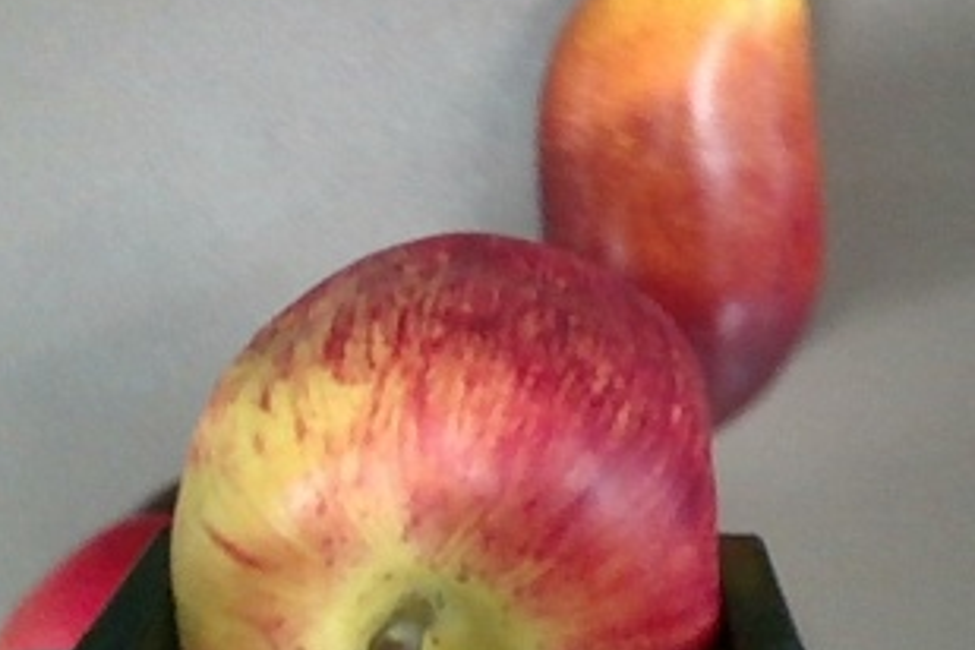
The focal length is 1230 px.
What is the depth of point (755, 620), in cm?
13.3
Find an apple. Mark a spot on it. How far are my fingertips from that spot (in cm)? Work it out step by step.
Where the fingertips would meet: at (457, 627), depth ≈ 16.4 cm
Apple: at (449, 537), depth ≈ 12.9 cm
Ahead = object depth − fingertip depth = 12.9 − 16.4 = -3.5 cm
Right of the fingertips ≈ 0.1 cm
Down from the fingertips ≈ -2.3 cm
Straight-line distance = √(ahead² + right² + down²) = √((-3.5)² + 0.1² + (-2.3)²) = 4.2 cm
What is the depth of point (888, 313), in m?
0.31
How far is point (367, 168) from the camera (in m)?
0.32
